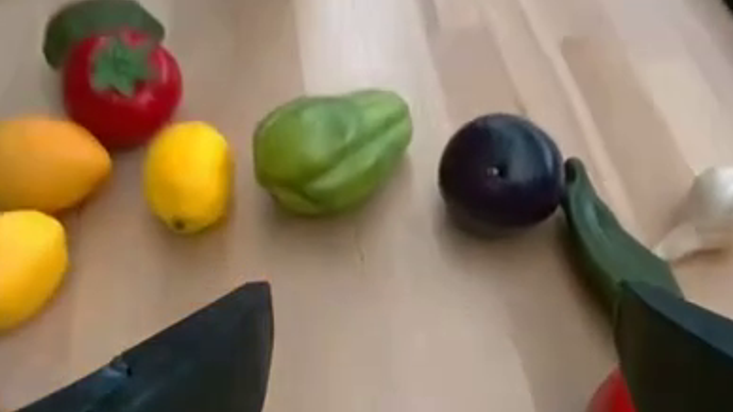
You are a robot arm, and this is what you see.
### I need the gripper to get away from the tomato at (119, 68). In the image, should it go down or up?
Down

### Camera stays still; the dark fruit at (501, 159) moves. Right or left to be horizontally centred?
Left

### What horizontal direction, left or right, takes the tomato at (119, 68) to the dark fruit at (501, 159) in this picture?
Right

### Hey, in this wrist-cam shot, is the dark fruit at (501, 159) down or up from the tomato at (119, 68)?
Down

